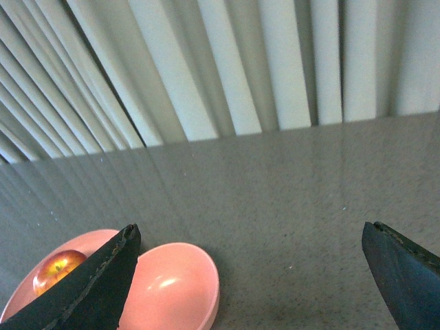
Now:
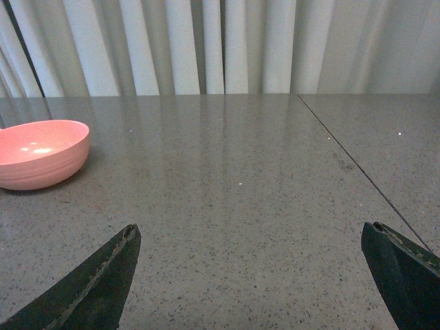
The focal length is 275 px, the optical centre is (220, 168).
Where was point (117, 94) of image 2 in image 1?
[216, 136]
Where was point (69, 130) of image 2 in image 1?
[191, 254]
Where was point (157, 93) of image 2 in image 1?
[259, 131]
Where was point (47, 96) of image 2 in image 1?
[148, 145]
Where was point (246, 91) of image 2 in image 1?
[373, 116]
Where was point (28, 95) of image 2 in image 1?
[131, 146]
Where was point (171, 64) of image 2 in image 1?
[273, 95]
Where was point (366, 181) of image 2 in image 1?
out of view
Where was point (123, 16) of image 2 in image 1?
[215, 55]
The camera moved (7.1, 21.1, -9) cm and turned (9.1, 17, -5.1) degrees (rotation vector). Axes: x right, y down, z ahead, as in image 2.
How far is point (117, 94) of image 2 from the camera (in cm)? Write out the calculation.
Match in image 1: (216, 136)
Lens distortion: small
With the camera's turn undone = (216, 136) rotated by (-9.1, -17, 5.1) degrees = (133, 176)
Disparity in y = 176 - 94 = 82 px
Pixels from centre = 176 - 168 = 8 px
Depth = (focal length * move down - pixels from centre * move ahead) / disparity = (275 * 21.1 - 8 * (-9)) / 82 = (5802.5 - (-72)) / 82 = 5874.5 / 82 = 71.6 cm
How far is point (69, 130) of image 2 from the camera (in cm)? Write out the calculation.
Match in image 1: (191, 254)
Lens distortion: small
With the camera's turn undone = (191, 254) rotated by (-9.1, -17, 5.1) degrees = (86, 308)
Disparity in y = 308 - 130 = 178 px
Pixels from centre = 308 - 168 = 140 px
Depth = (focal length * move down - pixels from centre * move ahead) / disparity = (275 * 21.1 - 140 * (-9)) / 178 = (5802.5 - (-1260)) / 178 = 7062.5 / 178 = 39.7 cm
